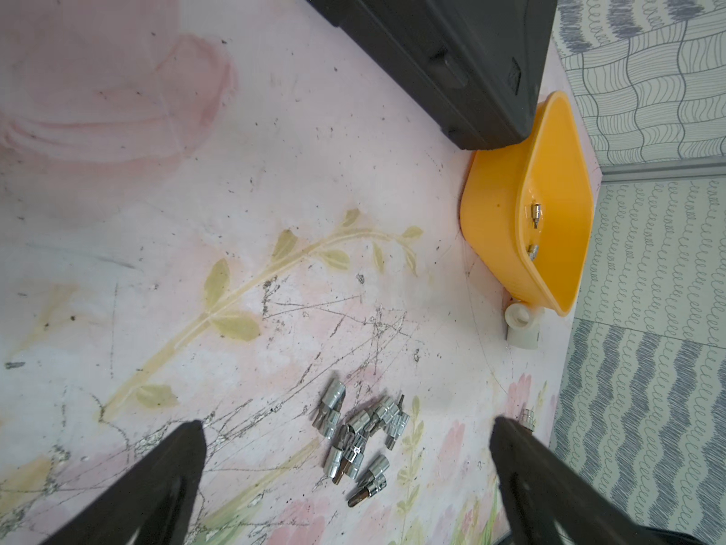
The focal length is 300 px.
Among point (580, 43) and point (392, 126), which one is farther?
point (580, 43)

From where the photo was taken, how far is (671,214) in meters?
0.697

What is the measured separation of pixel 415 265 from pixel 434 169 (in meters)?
0.085

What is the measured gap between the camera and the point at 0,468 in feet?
0.372

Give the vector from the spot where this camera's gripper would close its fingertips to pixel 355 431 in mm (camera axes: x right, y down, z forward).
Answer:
(-2, 66, 143)

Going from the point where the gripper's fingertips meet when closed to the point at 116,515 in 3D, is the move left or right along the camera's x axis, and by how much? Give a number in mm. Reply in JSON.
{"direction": "left", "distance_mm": 45}

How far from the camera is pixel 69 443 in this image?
5.00 inches

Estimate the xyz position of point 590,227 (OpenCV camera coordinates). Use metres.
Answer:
(0.311, -0.058, 0.435)

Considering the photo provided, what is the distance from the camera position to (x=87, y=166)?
0.391ft

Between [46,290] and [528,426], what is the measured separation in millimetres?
674

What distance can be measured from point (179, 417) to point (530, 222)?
47.0cm

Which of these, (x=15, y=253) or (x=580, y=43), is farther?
(x=580, y=43)

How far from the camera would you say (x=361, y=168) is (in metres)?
0.223

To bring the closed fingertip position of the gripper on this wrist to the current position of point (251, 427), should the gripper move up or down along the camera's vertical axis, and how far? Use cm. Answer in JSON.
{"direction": "down", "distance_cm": 4.0}

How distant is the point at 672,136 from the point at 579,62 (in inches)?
11.33

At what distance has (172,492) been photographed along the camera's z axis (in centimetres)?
8.0

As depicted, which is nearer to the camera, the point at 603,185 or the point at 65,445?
the point at 65,445

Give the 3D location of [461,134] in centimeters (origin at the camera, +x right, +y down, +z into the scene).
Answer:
(8.6, -11.4, 27.1)

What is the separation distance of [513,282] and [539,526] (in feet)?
1.055

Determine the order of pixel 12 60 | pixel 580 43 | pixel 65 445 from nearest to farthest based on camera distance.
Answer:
1. pixel 12 60
2. pixel 65 445
3. pixel 580 43

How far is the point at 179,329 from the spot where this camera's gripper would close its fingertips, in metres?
0.107

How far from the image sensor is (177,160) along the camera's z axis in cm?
14.1

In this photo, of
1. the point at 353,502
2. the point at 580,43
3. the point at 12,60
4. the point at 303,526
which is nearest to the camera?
the point at 12,60

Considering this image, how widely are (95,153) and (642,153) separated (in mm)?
939

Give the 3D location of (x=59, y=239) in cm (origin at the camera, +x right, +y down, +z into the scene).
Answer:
(-12.2, -1.2, 11.6)

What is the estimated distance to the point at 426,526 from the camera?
1.170 ft

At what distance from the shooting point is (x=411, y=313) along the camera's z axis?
0.288m
